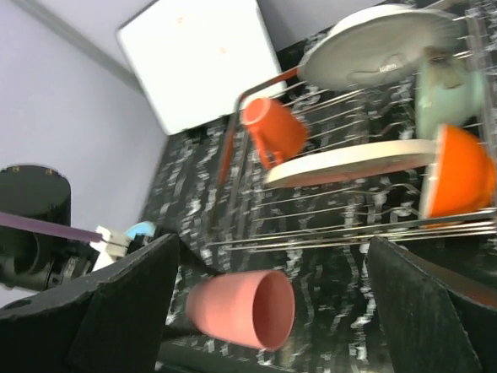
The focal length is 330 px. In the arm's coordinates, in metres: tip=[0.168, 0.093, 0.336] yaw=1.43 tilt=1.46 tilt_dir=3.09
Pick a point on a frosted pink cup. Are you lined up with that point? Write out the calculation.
Frosted pink cup: pixel (245, 309)
Where the gripper would land if lowered vertically: (450, 336)
Offset right in the image ≈ -0.127 m
Offset up in the image ≈ 0.012 m
Image right, in the arm's axes = (cos(yaw), sin(yaw)) = (cos(1.43), sin(1.43)) = (0.140, 0.990)
Image up, in the arm's axes = (-sin(yaw), cos(yaw)) = (-0.990, 0.140)
Move = offset right × image right + offset up × image up = -0.127 × (0.140, 0.990) + 0.012 × (-0.990, 0.140) = (-0.030, -0.124) m
New position = tip + move = (0.168, 0.093) + (-0.030, -0.124) = (0.138, -0.031) m
Distance to move = √((-0.030)² + (-0.124)²) = 0.128 m
Lined up (within 0.02 m)? 0.128 ≥ 0.02, so no
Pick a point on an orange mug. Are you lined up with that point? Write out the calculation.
Orange mug: pixel (278, 134)
Where the gripper would land if lowered vertically: (450, 336)
Offset right in the image ≈ -0.161 m
Offset up in the image ≈ 0.324 m
Image right, in the arm's axes = (cos(yaw), sin(yaw)) = (cos(1.43), sin(1.43)) = (0.140, 0.990)
Image up, in the arm's axes = (-sin(yaw), cos(yaw)) = (-0.990, 0.140)
Move = offset right × image right + offset up × image up = -0.161 × (0.140, 0.990) + 0.324 × (-0.990, 0.140) = (-0.343, -0.114) m
New position = tip + move = (0.168, 0.093) + (-0.343, -0.114) = (-0.175, -0.021) m
Distance to move = √((-0.343)² + (-0.114)²) = 0.361 m
Lined up (within 0.02 m)? 0.361 ≥ 0.02, so no
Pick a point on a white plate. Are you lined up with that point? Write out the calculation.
White plate: pixel (375, 45)
Where the gripper would land if lowered vertically: (450, 336)
Offset right in the image ≈ 0.037 m (as if seen from straight overhead; perspective puts the point's pixel left of the landing spot)
Offset up in the image ≈ 0.309 m
Image right, in the arm's axes = (cos(yaw), sin(yaw)) = (cos(1.43), sin(1.43)) = (0.140, 0.990)
Image up, in the arm's axes = (-sin(yaw), cos(yaw)) = (-0.990, 0.140)
Move = offset right × image right + offset up × image up = 0.037 × (0.140, 0.990) + 0.309 × (-0.990, 0.140) = (-0.301, 0.080) m
New position = tip + move = (0.168, 0.093) + (-0.301, 0.080) = (-0.133, 0.173) m
Distance to move = √((-0.301)² + 0.080²) = 0.311 m
Lined up (within 0.02 m)? 0.311 ≥ 0.02, so no
